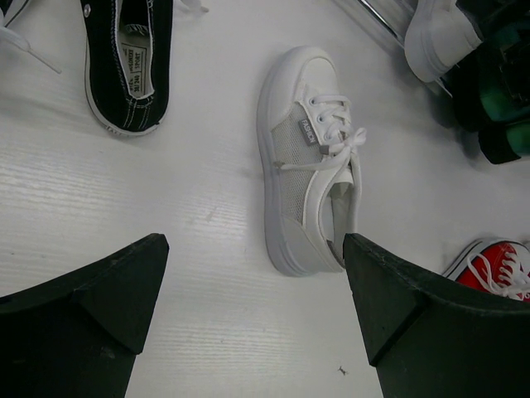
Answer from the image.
(1) Which side of the black sneaker at pixel [107, 87] would you tap to send it toward the middle of the picture, left or right?
Solution: Left
(2) If the black sneaker at pixel [107, 87] shifted slightly left in the frame, would the horizontal distance between the black sneaker at pixel [107, 87] and the white sneaker at pixel [292, 195] shrink?
Solution: No
(3) Which of the black sneaker at pixel [107, 87] or the white sneaker at pixel [292, 195] survives longer if the picture is cropped downward from its top?
Solution: The white sneaker
(4) Counting pixel rows from the top of the image, which of the black sneaker at pixel [107, 87] or the white sneaker at pixel [292, 195] has the lower row index?
Solution: The black sneaker
